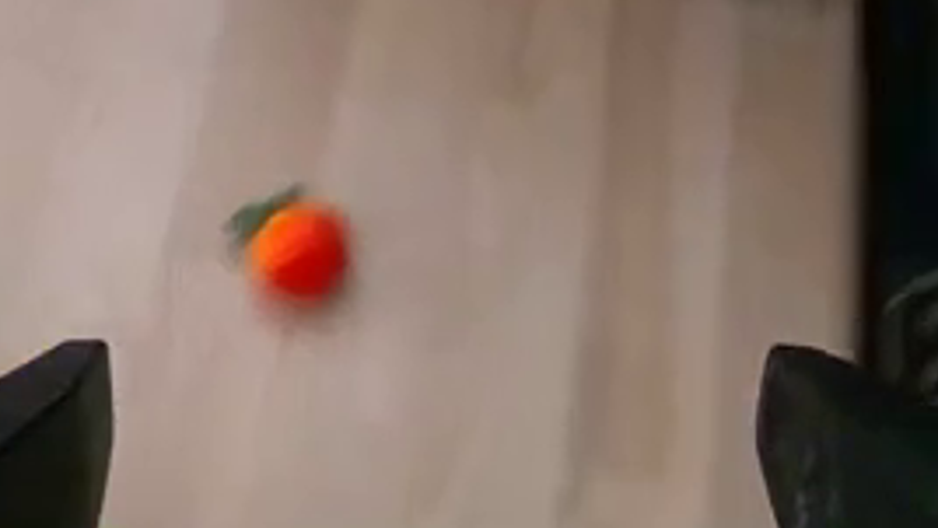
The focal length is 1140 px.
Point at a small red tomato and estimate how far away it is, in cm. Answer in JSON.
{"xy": [295, 246], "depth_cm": 34.7}
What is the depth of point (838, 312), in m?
0.38
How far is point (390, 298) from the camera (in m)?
0.37
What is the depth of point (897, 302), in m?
0.37
